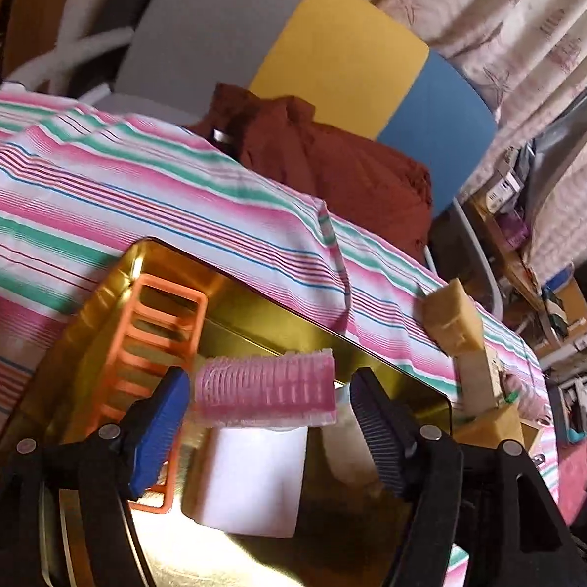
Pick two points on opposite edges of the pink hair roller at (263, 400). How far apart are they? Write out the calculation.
Real size ≈ 3.3 cm
Edge pixels: (260, 355), (266, 428)
Size in pixels = √((266 - 260)² + (428 - 355)²) = 73 px
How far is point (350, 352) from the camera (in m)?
0.199
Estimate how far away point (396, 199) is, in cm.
59.9
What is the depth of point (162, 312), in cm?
18.8
